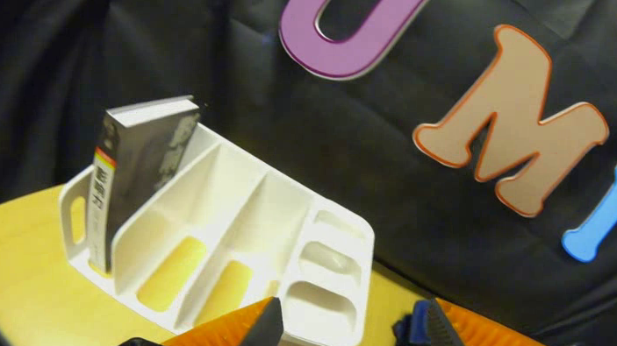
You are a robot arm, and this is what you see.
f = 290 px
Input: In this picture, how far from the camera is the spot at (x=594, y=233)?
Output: The spot at (x=594, y=233) sits about 0.398 m away.
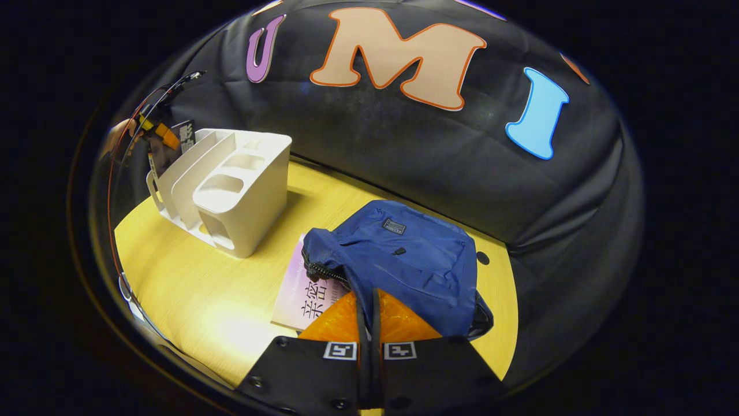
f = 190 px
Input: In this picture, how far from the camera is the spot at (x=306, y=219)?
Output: The spot at (x=306, y=219) sits about 0.384 m away.
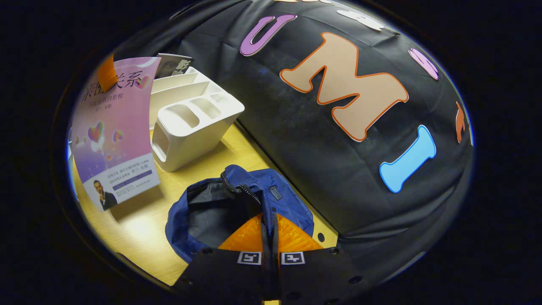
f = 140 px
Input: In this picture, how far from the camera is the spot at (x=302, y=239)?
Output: The spot at (x=302, y=239) sits about 0.085 m away.
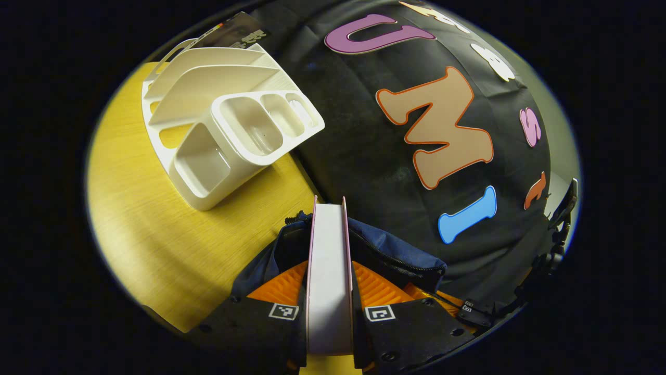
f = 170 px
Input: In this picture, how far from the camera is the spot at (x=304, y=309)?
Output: The spot at (x=304, y=309) sits about 0.067 m away.
